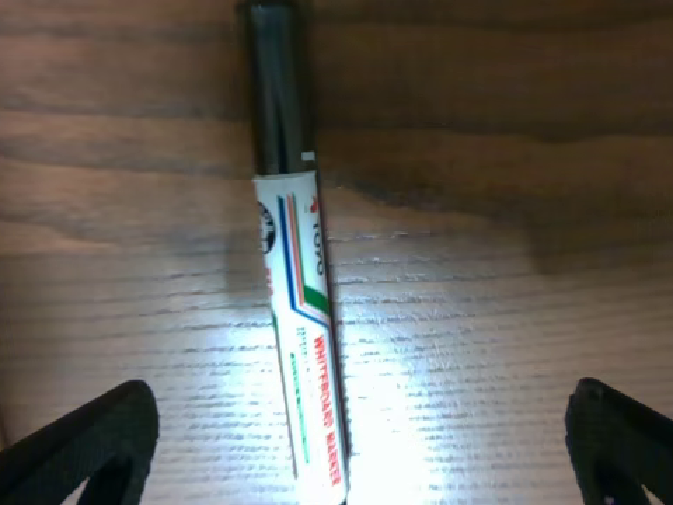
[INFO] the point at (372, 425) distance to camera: 136 mm.
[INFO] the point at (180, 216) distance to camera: 125 mm.
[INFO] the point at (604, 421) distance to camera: 79 mm.
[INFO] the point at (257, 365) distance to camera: 135 mm.
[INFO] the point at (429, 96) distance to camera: 112 mm.
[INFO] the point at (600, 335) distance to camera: 124 mm.
